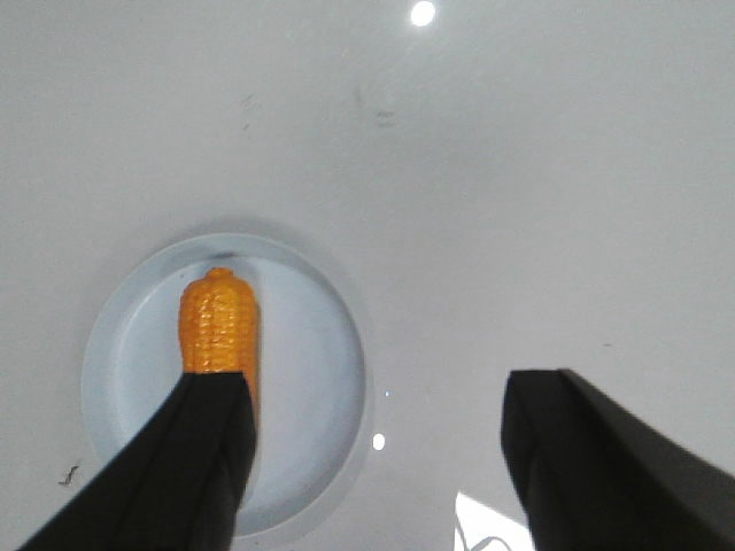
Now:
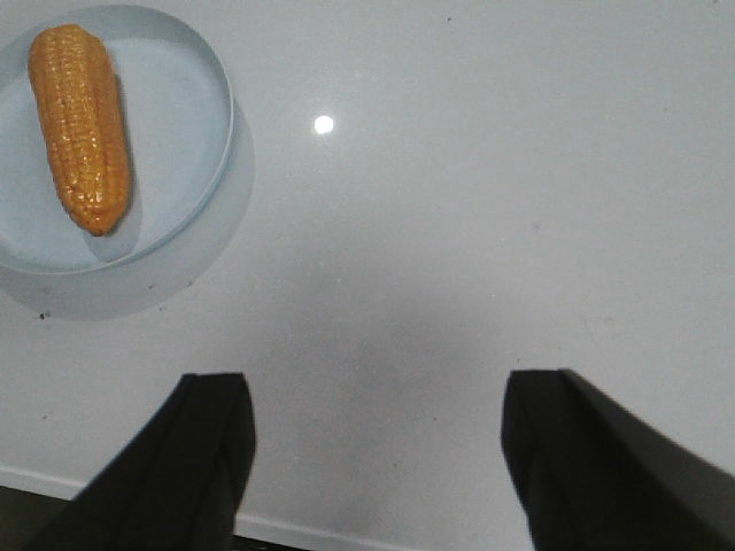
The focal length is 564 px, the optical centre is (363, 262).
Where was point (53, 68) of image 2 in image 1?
[205, 344]
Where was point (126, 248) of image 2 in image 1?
[244, 500]
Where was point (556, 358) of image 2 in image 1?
out of view
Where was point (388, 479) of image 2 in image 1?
out of view
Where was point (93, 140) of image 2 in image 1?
hidden
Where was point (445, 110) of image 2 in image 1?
hidden
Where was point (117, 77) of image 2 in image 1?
[259, 305]
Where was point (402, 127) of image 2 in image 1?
hidden
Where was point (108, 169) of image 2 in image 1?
hidden
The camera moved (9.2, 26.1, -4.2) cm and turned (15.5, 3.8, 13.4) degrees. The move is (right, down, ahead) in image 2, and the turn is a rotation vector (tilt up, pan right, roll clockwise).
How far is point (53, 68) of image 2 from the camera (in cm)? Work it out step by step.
Same point in image 1: (205, 344)
Lens distortion: small
Without the rotation = (205, 344) rotated by (-15.5, -3.8, -13.4) degrees = (193, 557)
Shift in y = 557 - 68 = 489 px
Pixels from centre = 557 - 262 = 295 px
Depth = (focal length * move down - pixels from centre * move ahead) / shift = (564 * 26.1 - 295 * (-4.2)) / 489 = (14720.4 - (-1239)) / 489 = 15959.4 / 489 = 32.6 cm
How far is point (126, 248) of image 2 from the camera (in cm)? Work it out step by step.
Same point in image 1: (244, 500)
Lens distortion: small
Without the rotation = (244, 500) rotated by (-15.5, -3.8, -13.4) degrees = (269, 745)
Shift in y = 745 - 248 = 497 px
Pixels from centre = 745 - 262 = 483 px
Depth = (focal length * move down - pixels from centre * move ahead) / shift = (564 * 26.1 - 483 * (-4.2)) / 497 = (14720.4 - (-2028.6)) / 497 = 16749 / 497 = 33.7 cm
